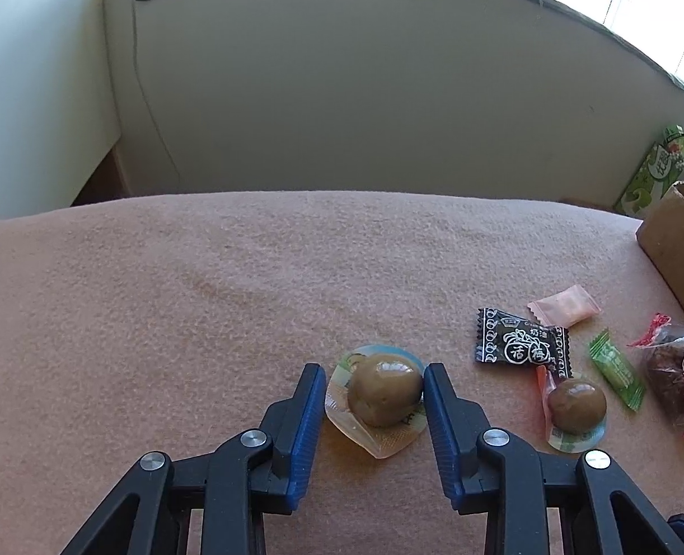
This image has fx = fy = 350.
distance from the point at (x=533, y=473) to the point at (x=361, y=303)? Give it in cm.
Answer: 10 cm
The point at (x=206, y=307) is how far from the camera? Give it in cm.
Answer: 14 cm
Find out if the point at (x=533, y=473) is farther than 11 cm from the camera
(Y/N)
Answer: N
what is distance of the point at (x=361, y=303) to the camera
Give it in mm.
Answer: 151 mm
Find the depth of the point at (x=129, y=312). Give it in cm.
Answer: 14 cm
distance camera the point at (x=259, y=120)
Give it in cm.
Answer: 51 cm
